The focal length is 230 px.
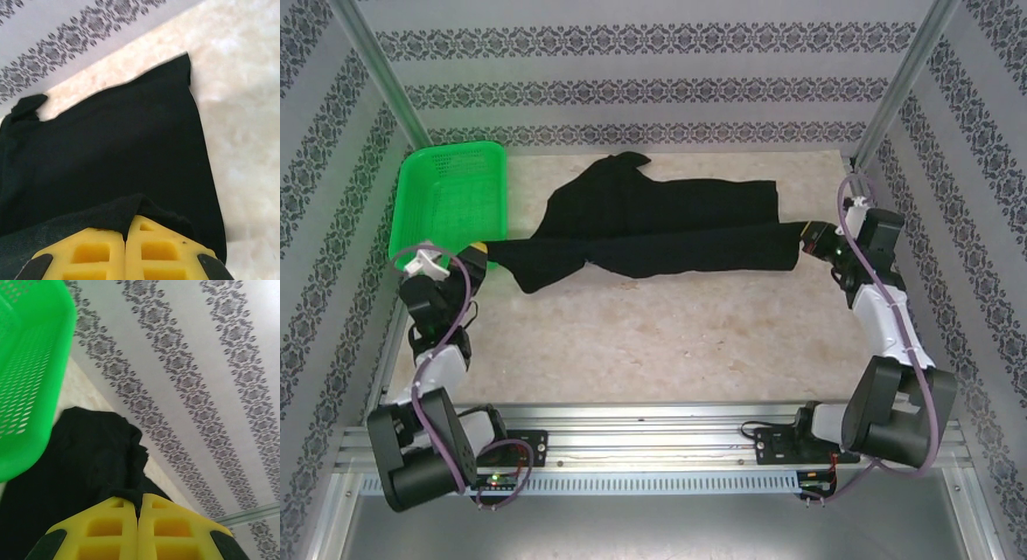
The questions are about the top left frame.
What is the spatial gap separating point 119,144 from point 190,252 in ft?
0.951

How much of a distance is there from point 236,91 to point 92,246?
0.287 metres

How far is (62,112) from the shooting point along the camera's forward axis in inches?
18.67

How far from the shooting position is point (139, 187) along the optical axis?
0.989 feet

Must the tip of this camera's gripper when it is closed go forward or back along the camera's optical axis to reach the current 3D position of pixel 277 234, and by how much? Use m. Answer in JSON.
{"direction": "forward", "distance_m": 0.125}

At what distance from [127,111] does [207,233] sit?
215 millimetres

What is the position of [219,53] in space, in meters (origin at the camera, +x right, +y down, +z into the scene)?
(0.116, -0.127, 0.343)

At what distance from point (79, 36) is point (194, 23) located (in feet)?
0.723

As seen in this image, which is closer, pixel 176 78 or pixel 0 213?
pixel 176 78

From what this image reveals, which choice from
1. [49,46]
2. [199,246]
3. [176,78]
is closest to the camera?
[199,246]

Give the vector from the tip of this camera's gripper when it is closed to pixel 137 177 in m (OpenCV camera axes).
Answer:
(0.002, 0.014, 0.218)

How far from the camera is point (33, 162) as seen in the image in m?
0.437

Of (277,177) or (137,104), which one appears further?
(137,104)

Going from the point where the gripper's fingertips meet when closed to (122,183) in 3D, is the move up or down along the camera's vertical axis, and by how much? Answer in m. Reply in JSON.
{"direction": "down", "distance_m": 0.024}

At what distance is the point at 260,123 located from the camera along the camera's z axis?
0.270 metres

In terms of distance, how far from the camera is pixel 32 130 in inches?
19.41

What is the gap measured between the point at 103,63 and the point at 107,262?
0.473 metres

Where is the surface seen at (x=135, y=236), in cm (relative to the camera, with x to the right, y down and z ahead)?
(-0.2, 3.1, 7.4)

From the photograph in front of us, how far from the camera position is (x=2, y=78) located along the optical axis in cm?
52.0

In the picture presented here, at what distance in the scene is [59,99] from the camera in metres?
0.514

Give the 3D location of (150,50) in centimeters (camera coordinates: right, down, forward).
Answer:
(1.8, -16.4, 42.6)

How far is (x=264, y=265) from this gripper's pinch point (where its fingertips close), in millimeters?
185

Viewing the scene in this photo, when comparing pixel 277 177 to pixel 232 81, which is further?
pixel 232 81

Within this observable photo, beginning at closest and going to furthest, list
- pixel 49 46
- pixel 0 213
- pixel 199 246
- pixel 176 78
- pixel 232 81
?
pixel 199 246, pixel 232 81, pixel 176 78, pixel 0 213, pixel 49 46

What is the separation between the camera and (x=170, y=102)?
339mm

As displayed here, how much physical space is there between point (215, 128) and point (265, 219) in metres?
0.117

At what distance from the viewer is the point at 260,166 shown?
0.250 m
